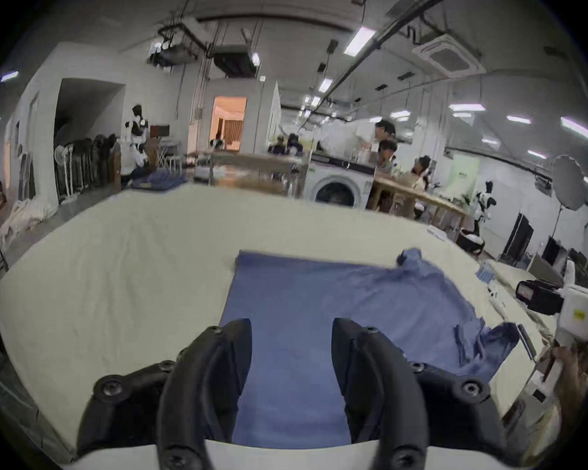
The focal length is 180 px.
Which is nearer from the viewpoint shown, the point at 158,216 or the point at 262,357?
the point at 262,357

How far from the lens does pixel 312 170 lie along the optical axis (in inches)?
55.76

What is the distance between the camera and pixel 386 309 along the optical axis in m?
0.346

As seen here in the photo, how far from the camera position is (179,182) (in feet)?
2.901

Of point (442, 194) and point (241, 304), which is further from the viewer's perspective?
point (442, 194)

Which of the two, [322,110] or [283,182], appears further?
[322,110]

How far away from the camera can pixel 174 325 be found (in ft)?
0.748

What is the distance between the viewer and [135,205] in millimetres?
559

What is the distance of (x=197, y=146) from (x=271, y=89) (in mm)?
3115

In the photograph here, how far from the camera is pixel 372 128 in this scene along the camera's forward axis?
1.653m

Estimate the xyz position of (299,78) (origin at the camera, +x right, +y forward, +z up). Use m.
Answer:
(0.296, 6.036, 6.635)

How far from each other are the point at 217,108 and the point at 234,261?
6.816 metres

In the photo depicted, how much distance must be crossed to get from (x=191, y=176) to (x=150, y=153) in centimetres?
128.2

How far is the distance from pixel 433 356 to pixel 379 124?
7.039ft

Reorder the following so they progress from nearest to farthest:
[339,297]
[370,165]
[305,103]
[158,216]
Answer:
[339,297], [158,216], [370,165], [305,103]

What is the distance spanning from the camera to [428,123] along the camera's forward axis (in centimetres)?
460.1

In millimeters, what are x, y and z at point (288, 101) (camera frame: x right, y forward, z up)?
(-214, 6621, 5753)

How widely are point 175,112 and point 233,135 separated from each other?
7.114ft

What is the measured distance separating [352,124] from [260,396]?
220.0 centimetres

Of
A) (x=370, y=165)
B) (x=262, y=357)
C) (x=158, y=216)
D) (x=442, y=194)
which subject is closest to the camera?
(x=262, y=357)

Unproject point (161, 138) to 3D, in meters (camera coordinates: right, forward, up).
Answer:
(-3.621, 3.798, 2.699)

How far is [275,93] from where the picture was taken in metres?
5.010

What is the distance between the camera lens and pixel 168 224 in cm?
48.8
